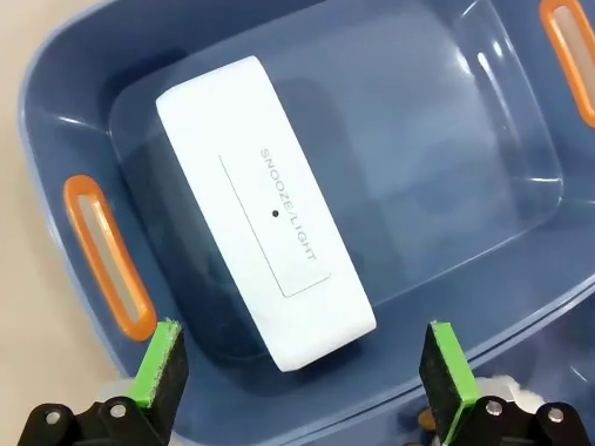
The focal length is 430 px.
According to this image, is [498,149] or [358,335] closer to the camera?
[358,335]

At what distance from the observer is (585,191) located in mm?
222

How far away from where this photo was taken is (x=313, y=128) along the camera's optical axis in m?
0.241

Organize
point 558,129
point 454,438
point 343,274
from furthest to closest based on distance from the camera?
point 558,129
point 343,274
point 454,438

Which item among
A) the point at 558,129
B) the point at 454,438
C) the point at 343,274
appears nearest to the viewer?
the point at 454,438

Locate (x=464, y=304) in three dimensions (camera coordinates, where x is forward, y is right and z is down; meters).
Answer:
(0.204, 0.086, 0.042)

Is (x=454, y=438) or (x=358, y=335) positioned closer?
(x=454, y=438)

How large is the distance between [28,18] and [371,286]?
0.982 feet

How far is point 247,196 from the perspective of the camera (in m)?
0.168

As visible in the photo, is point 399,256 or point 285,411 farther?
point 399,256

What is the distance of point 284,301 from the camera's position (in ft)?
0.563

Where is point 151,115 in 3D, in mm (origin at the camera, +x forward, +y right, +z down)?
(236, -86, -64)

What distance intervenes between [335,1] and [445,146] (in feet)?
0.364

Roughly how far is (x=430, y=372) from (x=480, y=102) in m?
0.186

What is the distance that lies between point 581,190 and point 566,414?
19.5 centimetres

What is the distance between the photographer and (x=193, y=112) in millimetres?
165

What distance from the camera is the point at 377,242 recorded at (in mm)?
247

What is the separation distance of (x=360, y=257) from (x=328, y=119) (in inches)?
3.27

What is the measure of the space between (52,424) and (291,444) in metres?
0.108

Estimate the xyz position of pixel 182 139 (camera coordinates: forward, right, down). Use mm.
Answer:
(167, -47, -34)

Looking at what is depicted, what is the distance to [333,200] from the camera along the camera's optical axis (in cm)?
24.5

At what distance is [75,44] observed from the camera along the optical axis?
0.161m

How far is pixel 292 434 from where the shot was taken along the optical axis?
16.3cm
